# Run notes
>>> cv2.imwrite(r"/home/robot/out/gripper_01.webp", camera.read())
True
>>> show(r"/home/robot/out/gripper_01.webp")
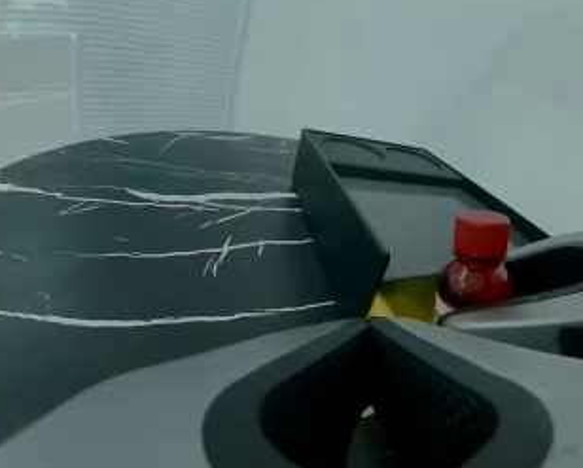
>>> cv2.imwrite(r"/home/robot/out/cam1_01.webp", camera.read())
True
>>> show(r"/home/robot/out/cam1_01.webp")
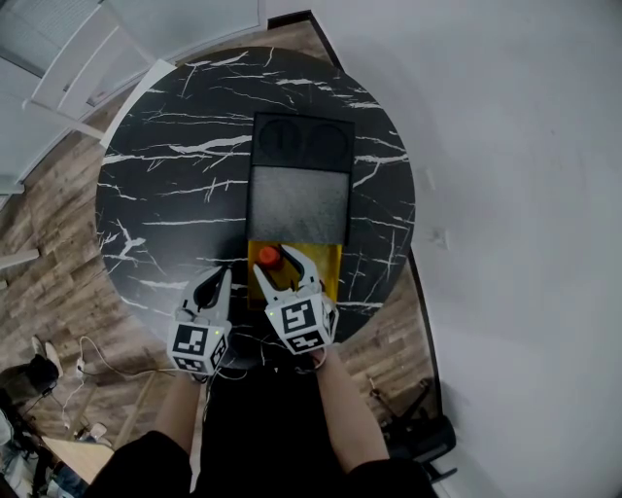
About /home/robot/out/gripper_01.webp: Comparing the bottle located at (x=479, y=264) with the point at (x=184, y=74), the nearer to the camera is the bottle located at (x=479, y=264).
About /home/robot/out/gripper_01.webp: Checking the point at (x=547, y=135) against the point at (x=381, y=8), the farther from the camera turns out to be the point at (x=381, y=8).
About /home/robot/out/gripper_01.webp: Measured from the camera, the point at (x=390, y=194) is 10.7 inches away.
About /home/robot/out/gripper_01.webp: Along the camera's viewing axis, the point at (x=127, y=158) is 15.1 inches out.
